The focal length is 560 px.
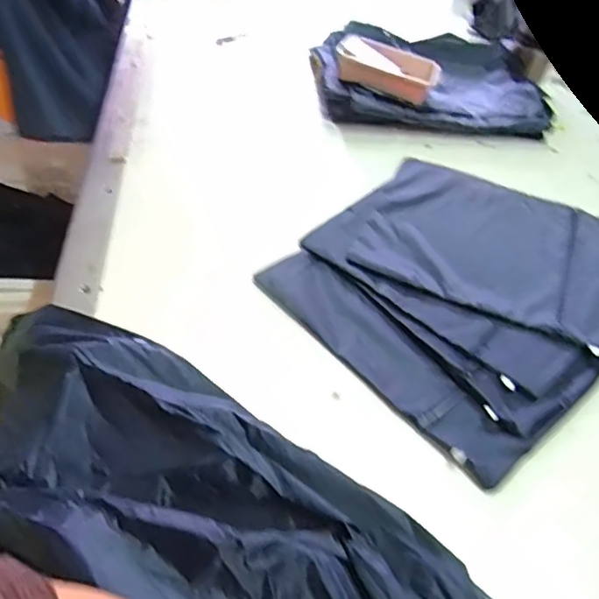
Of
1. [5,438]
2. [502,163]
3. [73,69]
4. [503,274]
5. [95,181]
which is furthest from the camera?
[73,69]

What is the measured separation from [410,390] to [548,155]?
56.0 centimetres

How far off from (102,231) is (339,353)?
33.7 cm

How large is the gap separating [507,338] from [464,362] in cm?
6.6

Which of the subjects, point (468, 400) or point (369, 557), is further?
point (468, 400)

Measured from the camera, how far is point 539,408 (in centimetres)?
55.4

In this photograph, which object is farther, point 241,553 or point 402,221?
point 402,221

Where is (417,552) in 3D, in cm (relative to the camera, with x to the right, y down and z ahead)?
(9.4, 20.1, 44.2)

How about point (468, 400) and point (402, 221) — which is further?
point (402, 221)

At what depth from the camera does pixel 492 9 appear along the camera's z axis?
1.26m

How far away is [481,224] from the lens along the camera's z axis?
756 millimetres

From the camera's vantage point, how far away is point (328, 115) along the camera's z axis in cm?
93.7

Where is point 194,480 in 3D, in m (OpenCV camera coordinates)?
(-0.085, 0.147, 0.452)

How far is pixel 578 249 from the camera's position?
2.399 feet

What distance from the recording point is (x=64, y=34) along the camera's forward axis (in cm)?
124.3

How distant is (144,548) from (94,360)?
0.603 ft

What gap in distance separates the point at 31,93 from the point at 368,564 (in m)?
1.32

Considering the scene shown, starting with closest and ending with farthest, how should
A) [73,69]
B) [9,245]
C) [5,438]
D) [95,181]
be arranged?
[5,438] < [95,181] < [73,69] < [9,245]

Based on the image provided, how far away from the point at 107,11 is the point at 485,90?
83.9 centimetres

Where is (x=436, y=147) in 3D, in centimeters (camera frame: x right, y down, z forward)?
(22.3, -24.7, 90.4)

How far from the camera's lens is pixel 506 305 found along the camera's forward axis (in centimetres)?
65.7

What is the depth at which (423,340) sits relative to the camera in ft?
2.00

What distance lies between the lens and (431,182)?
0.81 m
